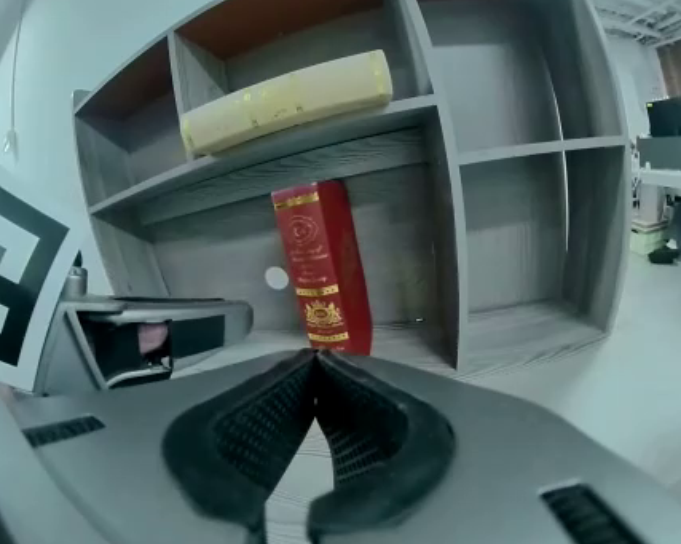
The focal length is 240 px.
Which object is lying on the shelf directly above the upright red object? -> A cream-coloured, book-like object
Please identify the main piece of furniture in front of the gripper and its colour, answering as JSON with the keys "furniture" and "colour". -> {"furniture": "shelving unit", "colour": "grey"}
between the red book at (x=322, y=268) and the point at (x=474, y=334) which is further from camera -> The point at (x=474, y=334)
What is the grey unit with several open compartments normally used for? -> It is normally used for storing and displaying items such as books.
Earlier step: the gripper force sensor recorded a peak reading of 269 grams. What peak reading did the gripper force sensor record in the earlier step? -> 269 grams
